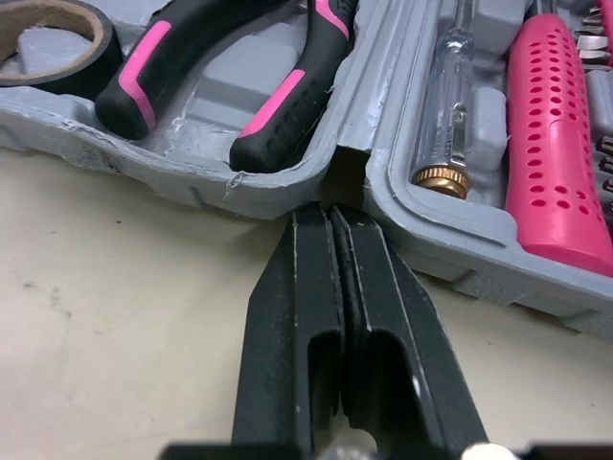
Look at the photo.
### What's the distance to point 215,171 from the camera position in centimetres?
7.8 cm

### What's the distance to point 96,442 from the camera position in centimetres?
7.6 cm

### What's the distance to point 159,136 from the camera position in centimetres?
9.8 cm

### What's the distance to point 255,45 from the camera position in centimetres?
11.7 cm

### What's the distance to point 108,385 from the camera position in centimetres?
8.2 cm

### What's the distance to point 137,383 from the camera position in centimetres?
8.2 cm

